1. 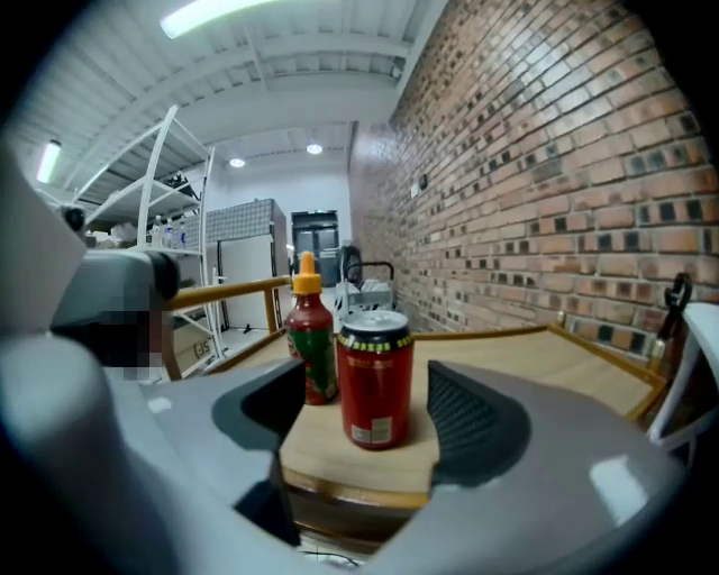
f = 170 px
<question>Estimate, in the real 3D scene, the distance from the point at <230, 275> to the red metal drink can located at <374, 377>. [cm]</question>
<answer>264.6 cm</answer>
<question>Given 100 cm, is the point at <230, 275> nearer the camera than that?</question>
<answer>No</answer>
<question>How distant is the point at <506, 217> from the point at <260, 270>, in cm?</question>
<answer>241.5 cm</answer>
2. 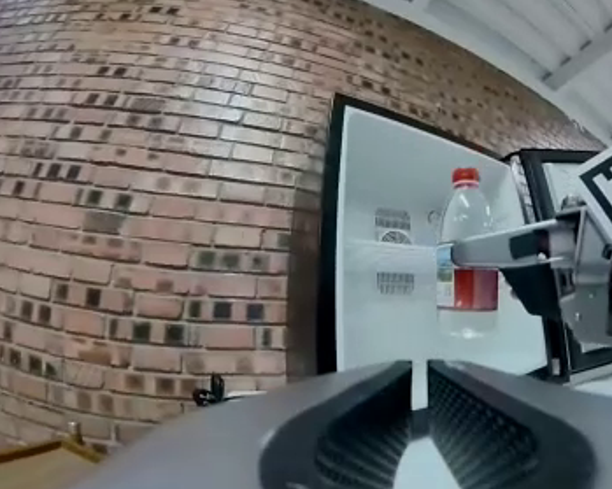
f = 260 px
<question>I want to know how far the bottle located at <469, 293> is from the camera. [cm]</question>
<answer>20.1 cm</answer>
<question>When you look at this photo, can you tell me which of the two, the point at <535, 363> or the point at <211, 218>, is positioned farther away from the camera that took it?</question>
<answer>The point at <211, 218></answer>
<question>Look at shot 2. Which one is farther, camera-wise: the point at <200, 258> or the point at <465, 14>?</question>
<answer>The point at <465, 14></answer>
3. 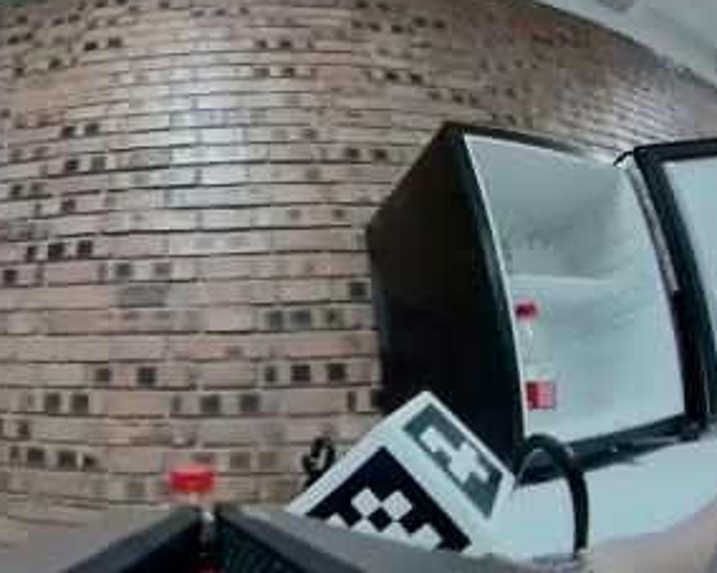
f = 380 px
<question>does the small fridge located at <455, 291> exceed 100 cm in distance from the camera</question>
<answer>No</answer>
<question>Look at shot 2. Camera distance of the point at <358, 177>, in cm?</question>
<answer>51.5 cm</answer>
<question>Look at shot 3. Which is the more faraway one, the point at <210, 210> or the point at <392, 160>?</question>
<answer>The point at <392, 160></answer>
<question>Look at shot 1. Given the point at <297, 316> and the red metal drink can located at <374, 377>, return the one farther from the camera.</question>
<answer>The point at <297, 316></answer>
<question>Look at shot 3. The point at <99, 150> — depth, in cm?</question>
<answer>78.3 cm</answer>
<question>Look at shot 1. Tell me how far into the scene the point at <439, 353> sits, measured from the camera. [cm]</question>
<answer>27.2 cm</answer>
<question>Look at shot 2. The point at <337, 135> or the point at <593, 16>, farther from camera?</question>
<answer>The point at <593, 16></answer>
